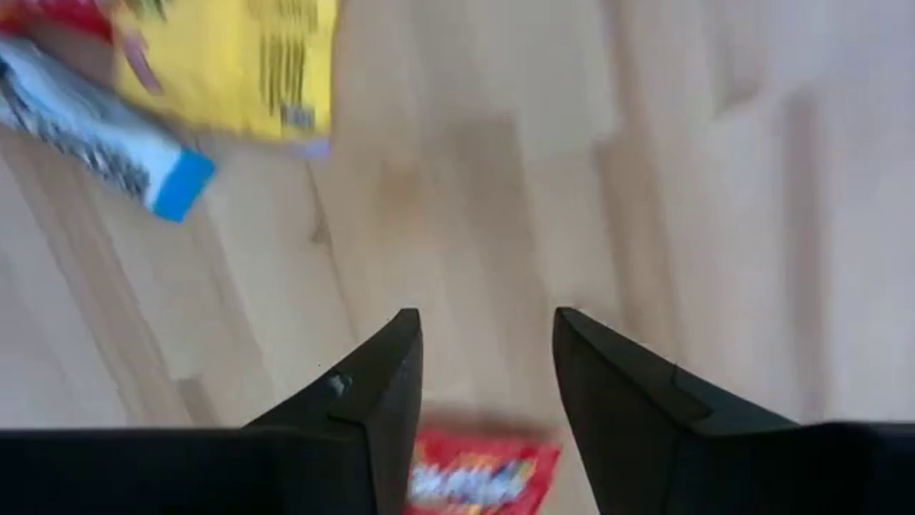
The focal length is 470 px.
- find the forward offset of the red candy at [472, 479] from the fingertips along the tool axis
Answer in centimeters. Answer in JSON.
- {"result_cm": 7.2}
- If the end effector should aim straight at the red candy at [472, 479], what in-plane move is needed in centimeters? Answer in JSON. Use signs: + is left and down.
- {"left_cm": 0.2, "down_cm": 12.1}
